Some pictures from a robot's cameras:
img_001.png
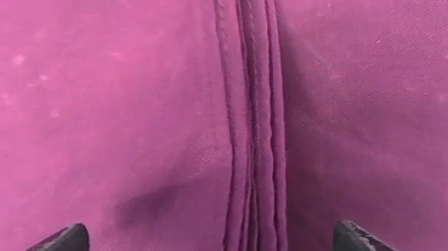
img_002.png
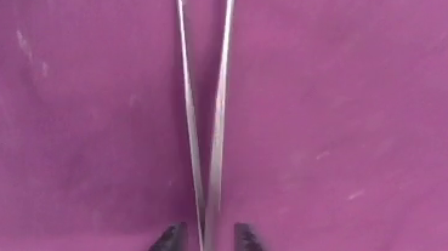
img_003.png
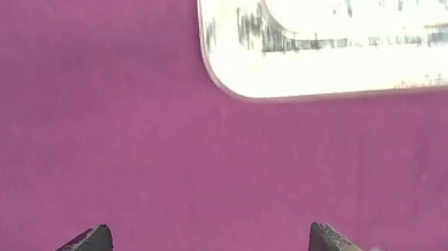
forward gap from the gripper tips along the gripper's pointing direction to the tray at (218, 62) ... 0.15 m
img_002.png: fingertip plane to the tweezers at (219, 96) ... 0.03 m
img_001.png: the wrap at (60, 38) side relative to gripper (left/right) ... left
